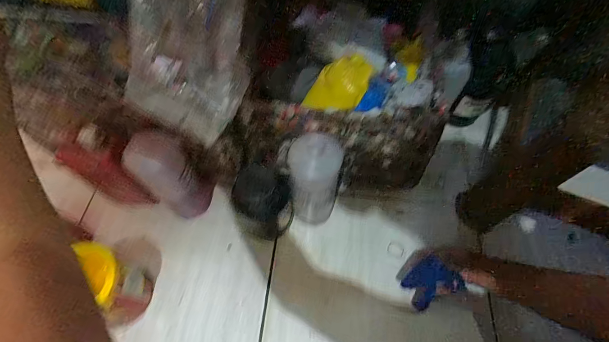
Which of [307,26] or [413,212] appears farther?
[413,212]

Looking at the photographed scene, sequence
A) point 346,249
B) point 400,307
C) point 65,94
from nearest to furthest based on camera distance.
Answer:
point 65,94
point 400,307
point 346,249

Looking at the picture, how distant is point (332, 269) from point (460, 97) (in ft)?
1.383

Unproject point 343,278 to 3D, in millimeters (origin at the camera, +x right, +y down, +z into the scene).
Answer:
(72, 199, 584)

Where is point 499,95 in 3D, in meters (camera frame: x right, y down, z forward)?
(0.404, -0.156, 0.654)

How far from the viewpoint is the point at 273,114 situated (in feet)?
1.643

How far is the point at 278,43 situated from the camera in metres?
0.542

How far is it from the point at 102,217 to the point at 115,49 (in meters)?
0.351

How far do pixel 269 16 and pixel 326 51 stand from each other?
0.114 meters

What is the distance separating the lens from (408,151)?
52.6 centimetres

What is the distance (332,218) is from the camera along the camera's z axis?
2.047 feet

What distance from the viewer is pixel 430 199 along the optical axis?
67.4 cm

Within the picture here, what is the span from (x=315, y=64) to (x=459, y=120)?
0.396 metres

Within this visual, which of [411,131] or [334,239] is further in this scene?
[334,239]

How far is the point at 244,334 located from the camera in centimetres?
55.3

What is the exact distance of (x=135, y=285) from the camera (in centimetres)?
54.9

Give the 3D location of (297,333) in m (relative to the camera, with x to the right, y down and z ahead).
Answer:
(-0.013, 0.280, 0.543)

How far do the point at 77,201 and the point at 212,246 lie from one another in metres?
0.263

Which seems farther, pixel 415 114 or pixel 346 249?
pixel 346 249

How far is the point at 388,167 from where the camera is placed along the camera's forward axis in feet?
1.854

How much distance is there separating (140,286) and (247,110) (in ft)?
1.191

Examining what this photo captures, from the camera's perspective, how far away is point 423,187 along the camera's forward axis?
2.245 feet

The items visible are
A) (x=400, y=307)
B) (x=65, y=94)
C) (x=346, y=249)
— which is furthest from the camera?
(x=346, y=249)
